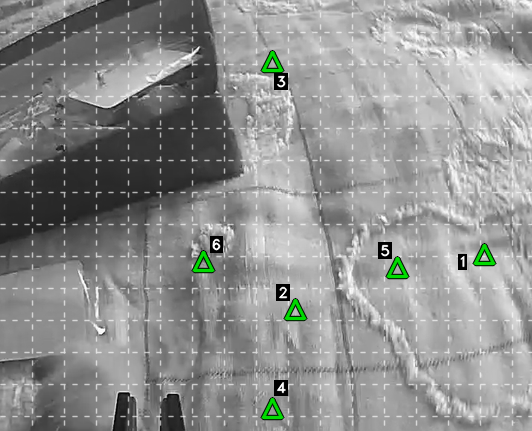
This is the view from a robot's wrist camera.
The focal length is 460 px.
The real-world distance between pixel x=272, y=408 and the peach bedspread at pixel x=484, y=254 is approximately 10 cm.
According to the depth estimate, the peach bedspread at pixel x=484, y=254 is 16 cm from the camera.
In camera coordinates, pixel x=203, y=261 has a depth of 18 cm.
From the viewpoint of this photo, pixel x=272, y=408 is 13 cm away.
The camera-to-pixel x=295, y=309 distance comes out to 16 cm.
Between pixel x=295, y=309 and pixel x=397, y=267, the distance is 4 cm.
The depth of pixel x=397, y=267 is 16 cm.
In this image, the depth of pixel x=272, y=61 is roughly 27 cm.
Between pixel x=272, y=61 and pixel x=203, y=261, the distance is 15 cm.
